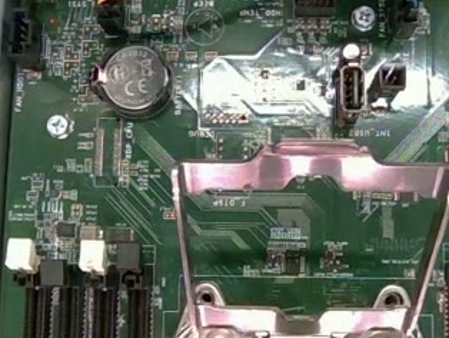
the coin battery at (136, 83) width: 2.3 cm
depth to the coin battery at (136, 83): 17.0 cm
